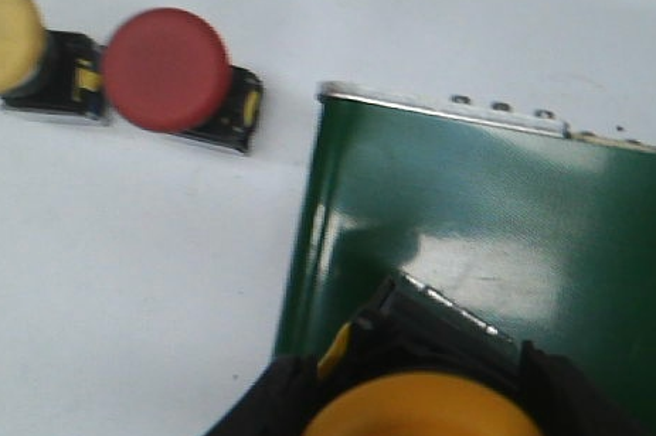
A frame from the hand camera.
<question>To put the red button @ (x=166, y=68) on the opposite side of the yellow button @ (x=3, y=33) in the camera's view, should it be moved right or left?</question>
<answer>left</answer>
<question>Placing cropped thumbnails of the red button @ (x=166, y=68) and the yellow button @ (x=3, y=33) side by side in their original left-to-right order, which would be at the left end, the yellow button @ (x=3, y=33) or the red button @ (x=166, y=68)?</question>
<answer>the yellow button</answer>
